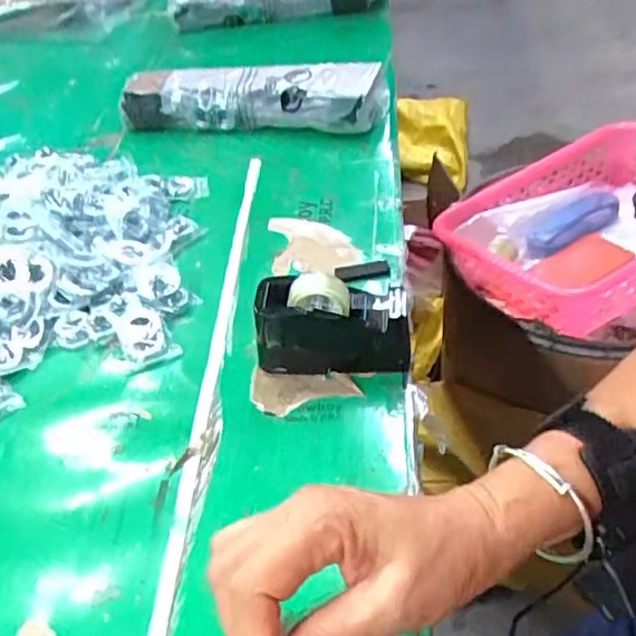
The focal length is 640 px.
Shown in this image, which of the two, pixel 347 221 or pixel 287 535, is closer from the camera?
pixel 287 535

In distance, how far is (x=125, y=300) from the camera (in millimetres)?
550

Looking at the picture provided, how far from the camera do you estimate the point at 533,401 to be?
762mm

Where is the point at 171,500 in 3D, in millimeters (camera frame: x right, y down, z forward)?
(-99, 123, 430)

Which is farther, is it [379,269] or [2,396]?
[379,269]

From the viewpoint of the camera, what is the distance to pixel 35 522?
434 millimetres

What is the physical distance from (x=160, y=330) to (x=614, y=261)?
0.557 m

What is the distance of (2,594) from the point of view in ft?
1.297

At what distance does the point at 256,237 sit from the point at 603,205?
0.506m

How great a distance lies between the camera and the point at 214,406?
475 mm

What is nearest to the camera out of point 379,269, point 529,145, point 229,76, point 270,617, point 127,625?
point 270,617

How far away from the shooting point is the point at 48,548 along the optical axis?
0.414 m

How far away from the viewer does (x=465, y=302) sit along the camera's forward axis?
762 mm

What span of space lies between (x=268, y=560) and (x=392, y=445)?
7.49 inches

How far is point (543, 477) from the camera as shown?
0.312 m

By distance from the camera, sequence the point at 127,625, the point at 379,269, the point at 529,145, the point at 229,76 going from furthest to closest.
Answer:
1. the point at 529,145
2. the point at 229,76
3. the point at 379,269
4. the point at 127,625

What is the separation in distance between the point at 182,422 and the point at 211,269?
165mm

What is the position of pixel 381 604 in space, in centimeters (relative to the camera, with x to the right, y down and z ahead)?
(2.6, 12.0, 26.8)

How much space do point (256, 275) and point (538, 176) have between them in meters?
0.490

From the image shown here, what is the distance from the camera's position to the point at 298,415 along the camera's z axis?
0.467m

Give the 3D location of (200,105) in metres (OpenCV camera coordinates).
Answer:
(-0.135, -0.243, 0.732)

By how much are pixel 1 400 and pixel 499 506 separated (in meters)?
0.385

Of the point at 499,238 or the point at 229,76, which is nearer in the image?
the point at 229,76
